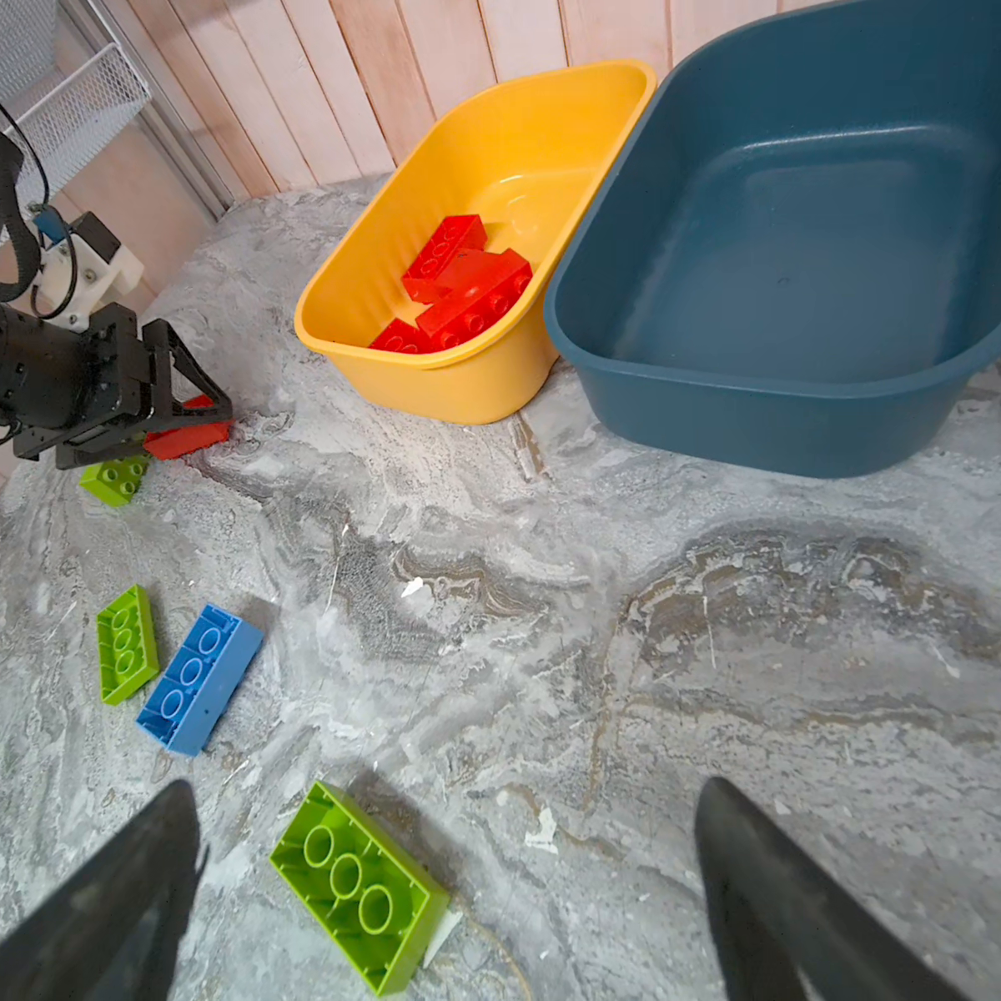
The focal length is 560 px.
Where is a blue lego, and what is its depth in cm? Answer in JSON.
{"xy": [191, 696], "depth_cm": 29.4}
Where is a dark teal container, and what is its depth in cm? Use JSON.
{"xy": [808, 259], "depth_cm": 29.4}
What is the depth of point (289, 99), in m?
0.605
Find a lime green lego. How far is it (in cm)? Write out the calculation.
Pixel: (374, 898)
Edges: (292, 822), (422, 956)
Size in pixels = sqrt((422 - 292)^2 + (956 - 822)^2) = 187 px
Physical size: about 7.0 cm
Depth = focal length * physical size / size in pixels = 560 * 7.0 / 187 = 21.0 cm
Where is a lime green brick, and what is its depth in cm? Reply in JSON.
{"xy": [113, 481], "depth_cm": 43.2}
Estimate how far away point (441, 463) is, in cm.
33.1
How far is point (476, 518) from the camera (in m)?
0.300
